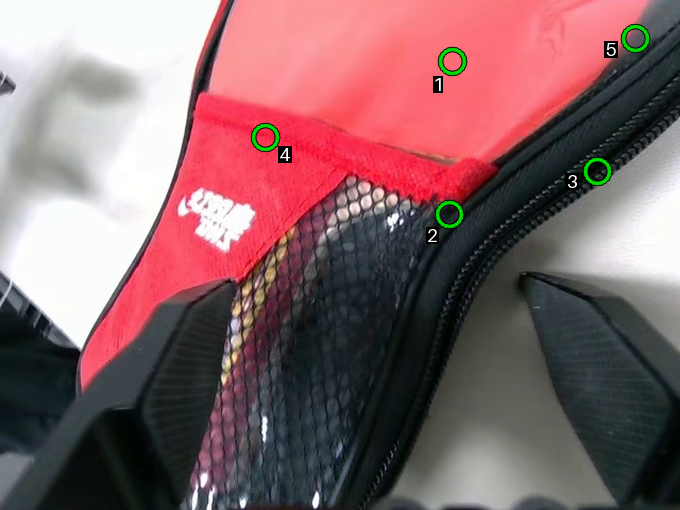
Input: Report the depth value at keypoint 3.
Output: about 8.5 cm
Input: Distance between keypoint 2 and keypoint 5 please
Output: about 4.9 cm
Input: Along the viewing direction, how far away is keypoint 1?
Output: about 10.4 cm
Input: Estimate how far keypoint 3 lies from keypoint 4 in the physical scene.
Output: about 9.1 cm
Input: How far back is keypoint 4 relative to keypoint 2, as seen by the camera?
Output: about 4.7 cm
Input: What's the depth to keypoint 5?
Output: about 8.1 cm
